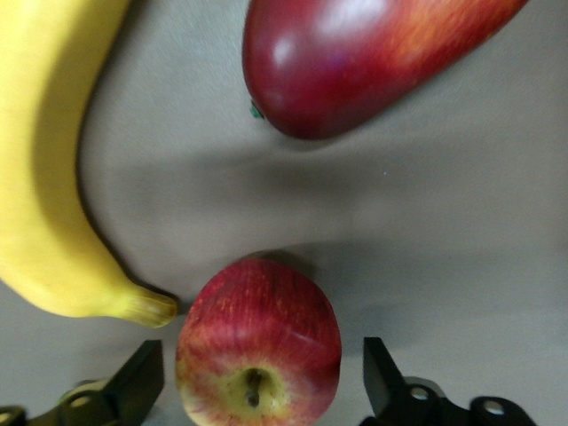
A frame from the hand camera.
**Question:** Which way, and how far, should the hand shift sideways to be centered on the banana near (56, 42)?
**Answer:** About 6.9 centimeters to the left, I think.

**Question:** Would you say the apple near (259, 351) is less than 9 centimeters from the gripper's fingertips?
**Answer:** yes

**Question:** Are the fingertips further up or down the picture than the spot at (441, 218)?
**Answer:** The fingertips are further down in the picture.

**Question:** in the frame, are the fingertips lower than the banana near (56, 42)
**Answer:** Yes.

